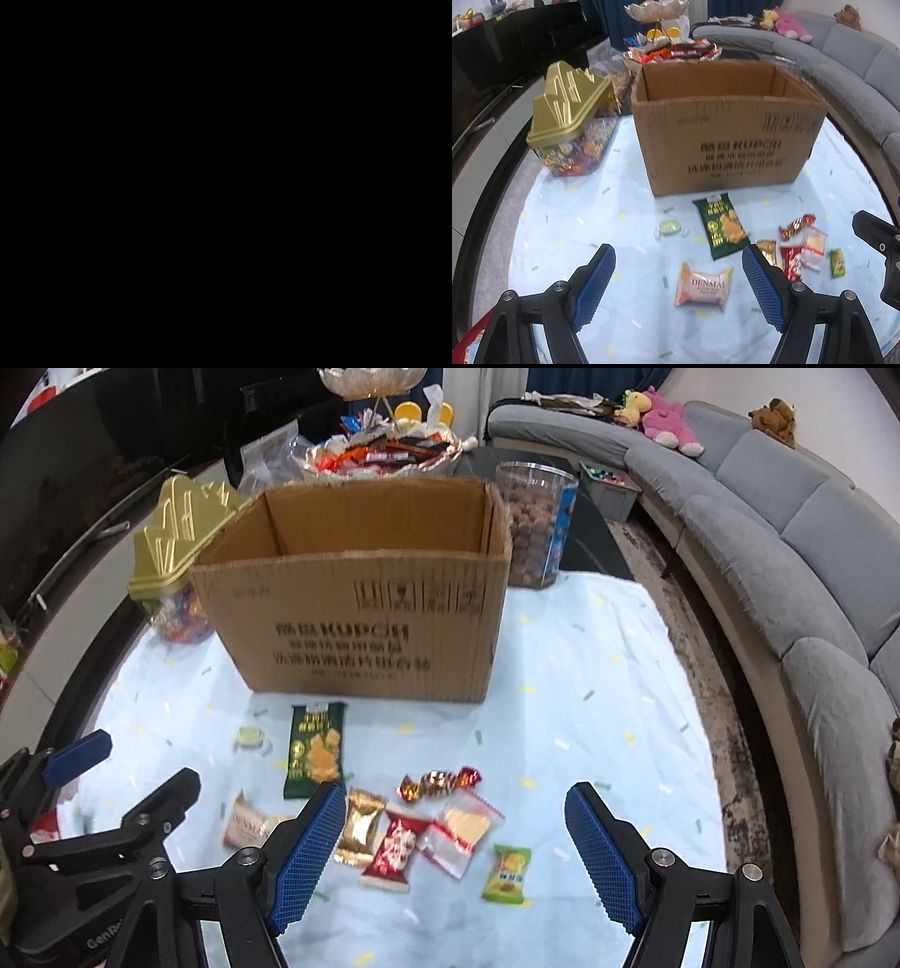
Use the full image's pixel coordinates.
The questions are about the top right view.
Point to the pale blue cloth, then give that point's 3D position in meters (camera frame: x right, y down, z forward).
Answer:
[568, 233], at (-0.163, 0.076, 0.261)

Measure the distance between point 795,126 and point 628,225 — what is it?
0.825 feet

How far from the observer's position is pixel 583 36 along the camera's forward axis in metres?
1.495

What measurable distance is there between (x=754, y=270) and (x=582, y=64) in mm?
2149

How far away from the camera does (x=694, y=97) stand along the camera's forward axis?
0.315 metres

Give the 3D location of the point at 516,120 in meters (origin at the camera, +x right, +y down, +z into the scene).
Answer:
(-1.072, -0.434, 0.960)

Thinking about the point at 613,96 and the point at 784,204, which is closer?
the point at 784,204

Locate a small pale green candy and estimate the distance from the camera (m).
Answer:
(670,227), 0.252 m

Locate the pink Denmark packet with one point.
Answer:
(702, 287)

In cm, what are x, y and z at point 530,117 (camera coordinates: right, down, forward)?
(-107.0, -49.6, 111.5)

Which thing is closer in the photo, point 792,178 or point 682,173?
point 682,173

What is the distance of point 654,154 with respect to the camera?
22.3 cm

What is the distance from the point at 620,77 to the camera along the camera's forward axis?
59.4 centimetres

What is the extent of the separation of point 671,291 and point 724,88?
31.5 centimetres

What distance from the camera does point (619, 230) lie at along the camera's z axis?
0.855 feet

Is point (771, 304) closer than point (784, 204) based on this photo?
Yes

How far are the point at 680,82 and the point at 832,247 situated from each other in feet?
1.134

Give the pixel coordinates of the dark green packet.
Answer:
(721, 230)

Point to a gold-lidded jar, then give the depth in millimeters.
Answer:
(568, 126), 263 millimeters

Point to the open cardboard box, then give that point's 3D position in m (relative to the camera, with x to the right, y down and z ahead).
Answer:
(726,142), at (0.057, -0.044, 0.216)

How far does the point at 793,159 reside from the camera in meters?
0.242

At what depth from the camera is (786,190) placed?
28.1 centimetres

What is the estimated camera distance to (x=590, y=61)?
0.417m
